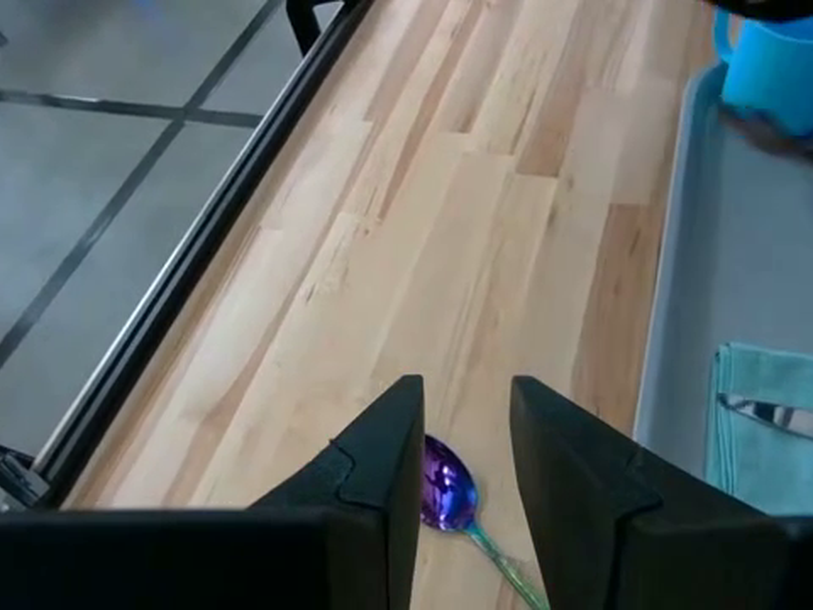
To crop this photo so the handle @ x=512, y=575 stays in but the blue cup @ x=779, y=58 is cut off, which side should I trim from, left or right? right
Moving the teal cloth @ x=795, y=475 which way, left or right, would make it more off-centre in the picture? right
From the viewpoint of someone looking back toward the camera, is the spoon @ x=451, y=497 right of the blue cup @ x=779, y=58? yes
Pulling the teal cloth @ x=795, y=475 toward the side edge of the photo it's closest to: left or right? right
